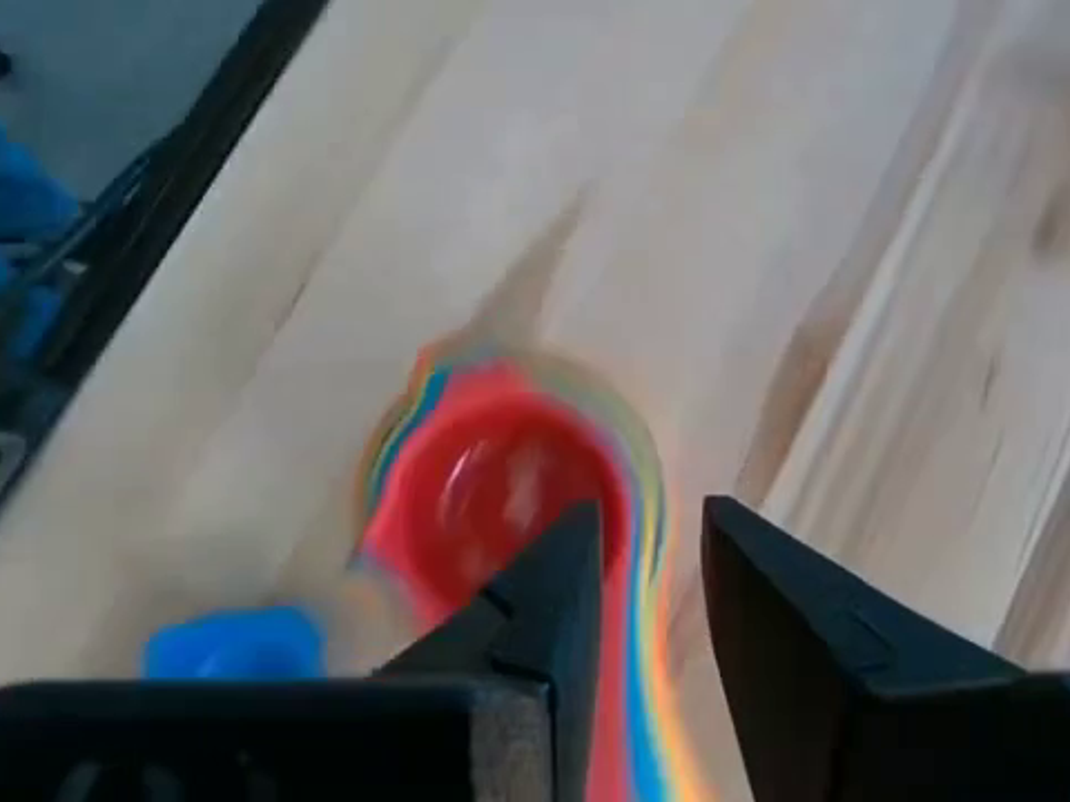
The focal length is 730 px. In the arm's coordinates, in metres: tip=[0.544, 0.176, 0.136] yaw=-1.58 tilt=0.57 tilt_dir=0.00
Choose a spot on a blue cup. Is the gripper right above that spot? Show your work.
Blue cup: pixel (230, 647)
Spot straight below the gripper: (627, 543)
Error right in the image ≈ -0.125 m
Error up in the image ≈ -0.033 m
Image right, in the arm's axes = (cos(yaw), sin(yaw)) = (cos(-1.58), sin(-1.58)) = (-0.009, -1.000)
Image up, in the arm's axes = (-sin(yaw), cos(yaw)) = (1.000, -0.009)
Move = error right × image right + error up × image up = -0.125 × (-0.009, -1.000) + (-0.033) × (1.000, -0.009) = (-0.032, 0.125) m
Target = tip + move = (0.544, 0.176) + (-0.032, 0.125) = (0.512, 0.301) m
Length of the move = √((-0.032)² + 0.125²) = 0.129 m
Lined up (within 0.02 m)? 0.129 ≥ 0.02, so no
